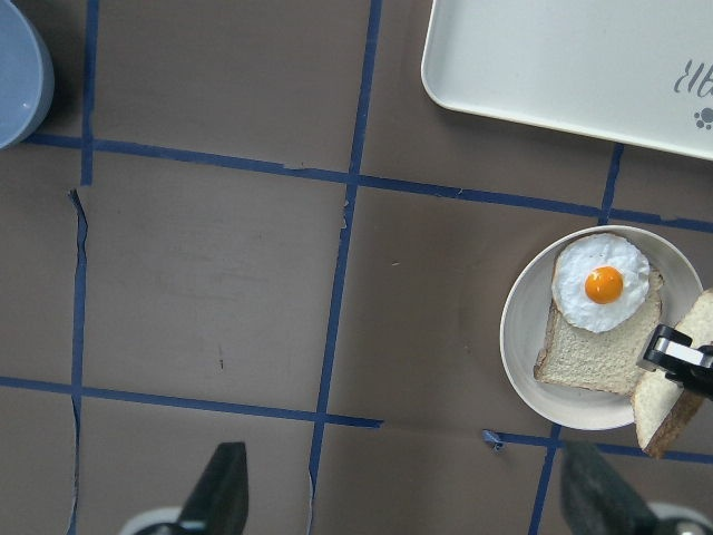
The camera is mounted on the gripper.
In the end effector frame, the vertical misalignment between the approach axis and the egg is 0.014 m up.
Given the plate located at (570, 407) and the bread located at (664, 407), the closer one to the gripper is the bread.
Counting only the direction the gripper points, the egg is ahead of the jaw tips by 0.307 m.
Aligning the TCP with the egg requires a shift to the right.
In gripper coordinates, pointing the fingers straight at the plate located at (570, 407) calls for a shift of 0.196 m right and 0.116 m down.
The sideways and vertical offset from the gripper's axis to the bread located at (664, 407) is 0.224 m right and 0.075 m down.
